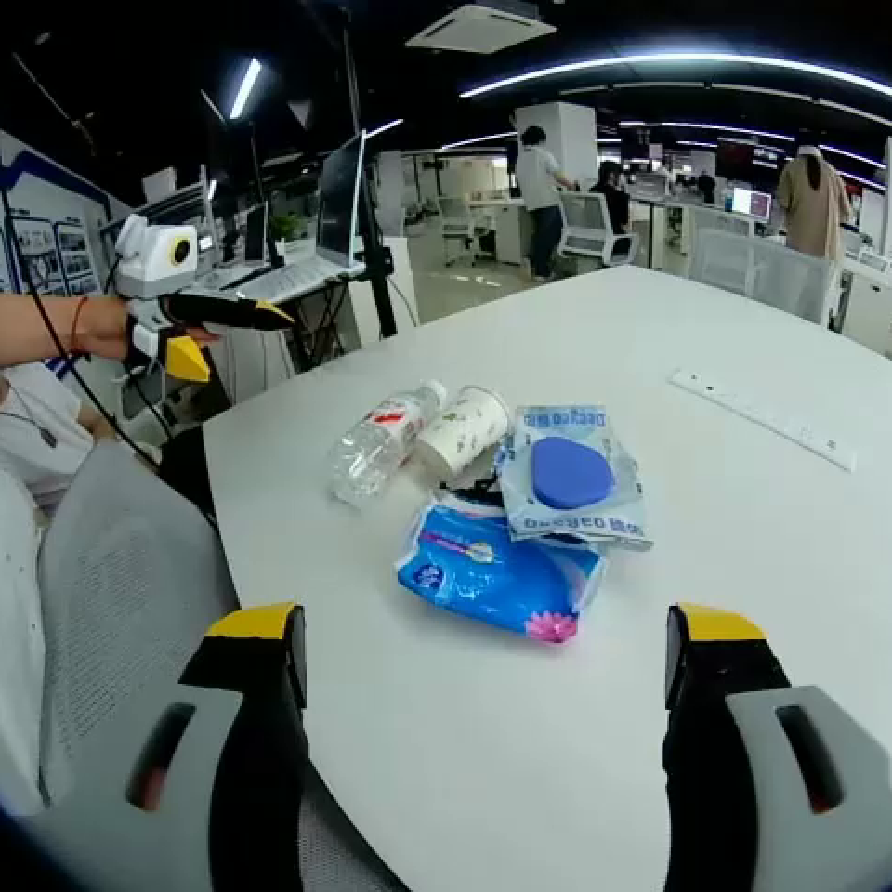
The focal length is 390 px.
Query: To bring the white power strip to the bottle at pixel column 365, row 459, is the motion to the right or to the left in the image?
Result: left
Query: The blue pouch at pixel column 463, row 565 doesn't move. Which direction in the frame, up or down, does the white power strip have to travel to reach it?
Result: down
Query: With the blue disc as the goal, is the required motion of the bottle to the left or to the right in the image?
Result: right
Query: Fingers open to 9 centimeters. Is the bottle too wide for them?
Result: no
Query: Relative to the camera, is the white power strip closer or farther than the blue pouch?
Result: farther
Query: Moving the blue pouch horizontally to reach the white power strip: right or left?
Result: right
